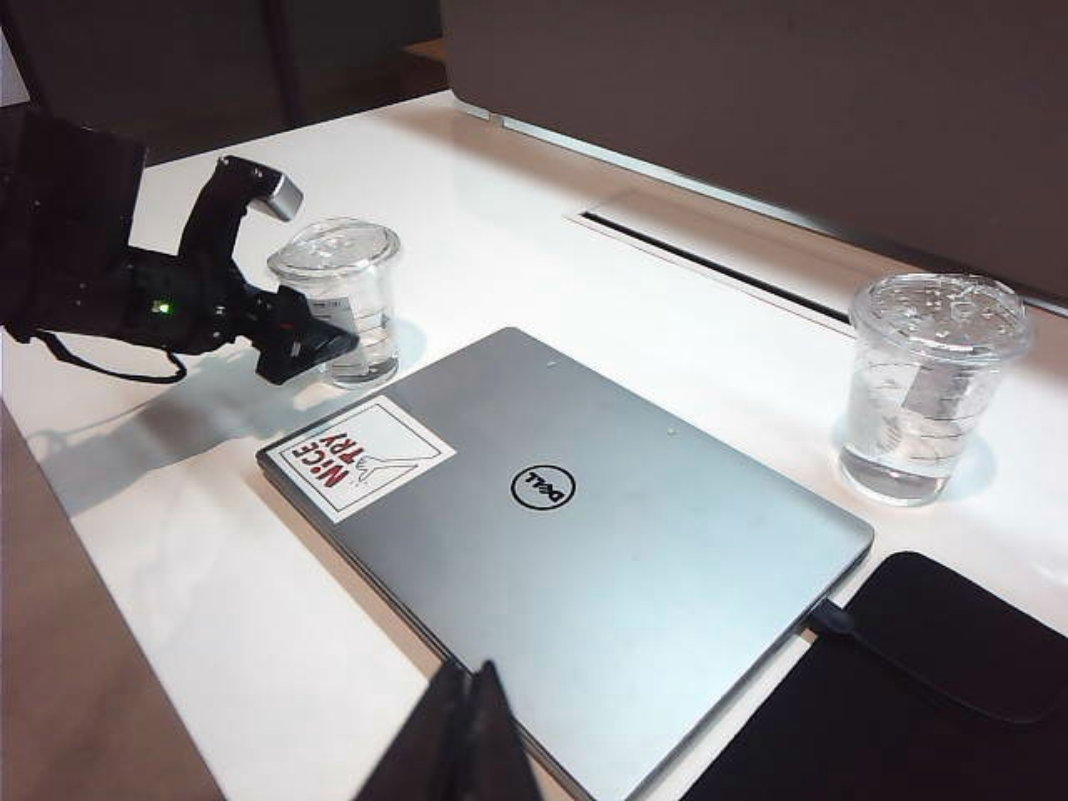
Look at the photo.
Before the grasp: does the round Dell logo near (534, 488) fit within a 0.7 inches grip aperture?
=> No.
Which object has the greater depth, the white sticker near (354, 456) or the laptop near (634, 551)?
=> Looks like the white sticker.
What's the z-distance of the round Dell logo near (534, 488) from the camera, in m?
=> Around 0.471 meters.
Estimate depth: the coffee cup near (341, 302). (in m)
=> Around 0.538 meters.
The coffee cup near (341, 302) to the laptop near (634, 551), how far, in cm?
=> Roughly 27.2 centimeters.
